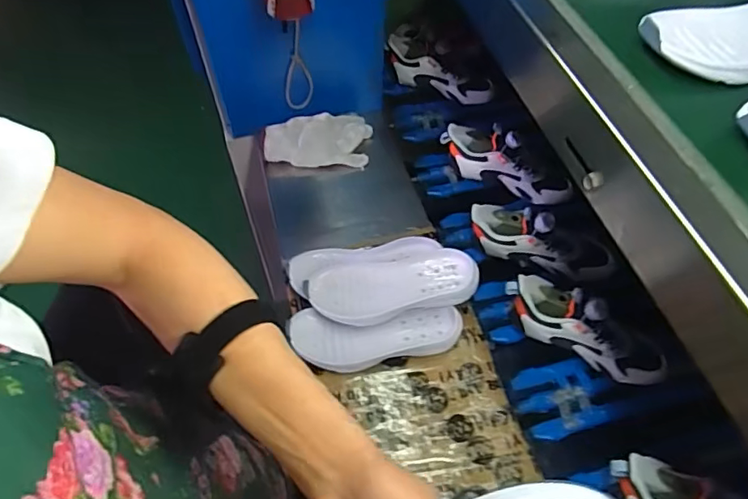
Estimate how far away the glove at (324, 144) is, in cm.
90.1
